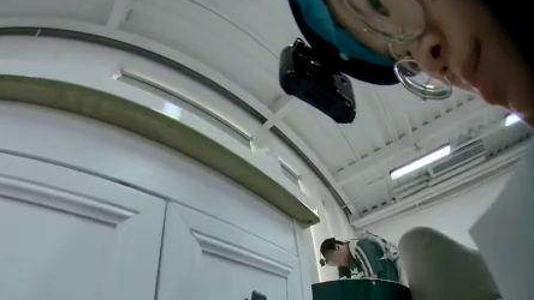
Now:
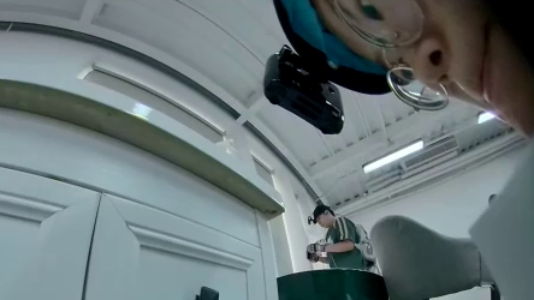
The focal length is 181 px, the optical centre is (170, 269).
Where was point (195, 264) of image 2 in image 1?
[244, 270]
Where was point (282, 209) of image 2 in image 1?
[317, 219]
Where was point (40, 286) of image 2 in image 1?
[112, 284]
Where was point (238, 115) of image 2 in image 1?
[265, 120]
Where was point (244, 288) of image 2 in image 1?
[285, 294]
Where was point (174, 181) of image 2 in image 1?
[224, 191]
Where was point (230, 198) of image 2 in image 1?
[271, 207]
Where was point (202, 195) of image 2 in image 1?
[248, 204]
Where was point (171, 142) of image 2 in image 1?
[223, 153]
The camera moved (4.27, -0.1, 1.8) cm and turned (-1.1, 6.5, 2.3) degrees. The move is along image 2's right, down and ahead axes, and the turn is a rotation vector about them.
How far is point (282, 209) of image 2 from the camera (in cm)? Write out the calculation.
Match in image 1: (317, 219)
Lens distortion: too large to triangulate
Depth by eye ≈ 36.7 cm
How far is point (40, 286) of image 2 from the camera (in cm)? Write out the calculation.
Match in image 1: (112, 284)
Lens distortion: too large to triangulate
Depth by eye ≈ 14.0 cm
